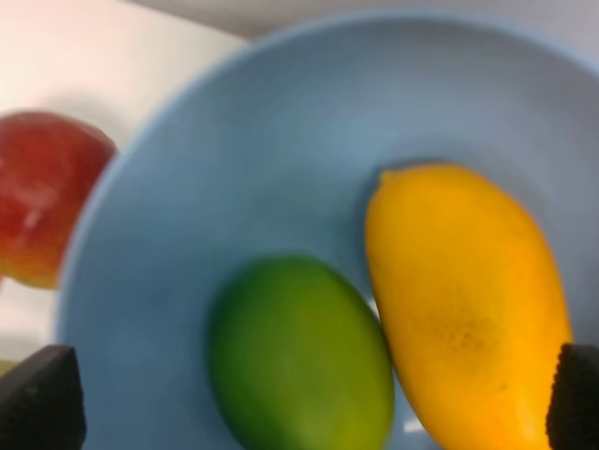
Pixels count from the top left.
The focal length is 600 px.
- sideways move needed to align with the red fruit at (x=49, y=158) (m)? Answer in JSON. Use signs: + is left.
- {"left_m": 0.098}
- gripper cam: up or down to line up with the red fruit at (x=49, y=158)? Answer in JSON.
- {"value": "up"}
